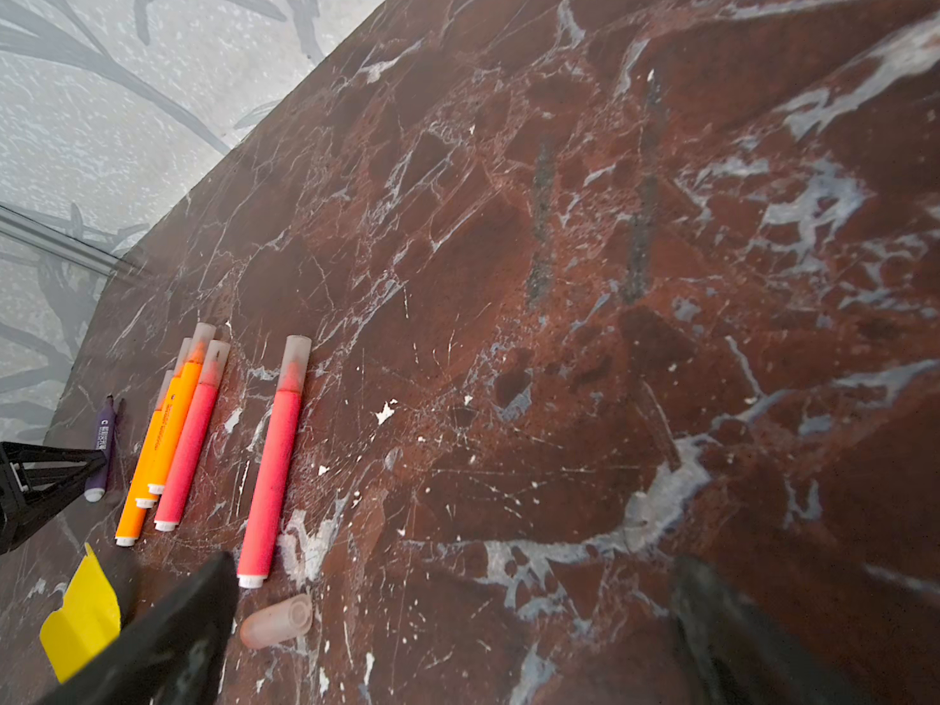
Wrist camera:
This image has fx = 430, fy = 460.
A tray lid slides in from the camera's right side. Which is hidden last: the yellow toy shovel or the translucent pen cap at (295, 361)?
Options: the yellow toy shovel | the translucent pen cap
=> the yellow toy shovel
A card covers exactly one half of the image, left or right. Which half must it be if the yellow toy shovel is showing?
Options: right | left
=> right
After applying np.flipud to the image, which would appear lower, the yellow toy shovel or the translucent pen cap at (295, 361)?
Options: the translucent pen cap | the yellow toy shovel
=> the translucent pen cap
Suppose the wrist-camera picture is spun 180 degrees. Of the yellow toy shovel or the translucent pen cap at (295, 361), which ends up closer to the image's top?
Options: the yellow toy shovel | the translucent pen cap
=> the yellow toy shovel
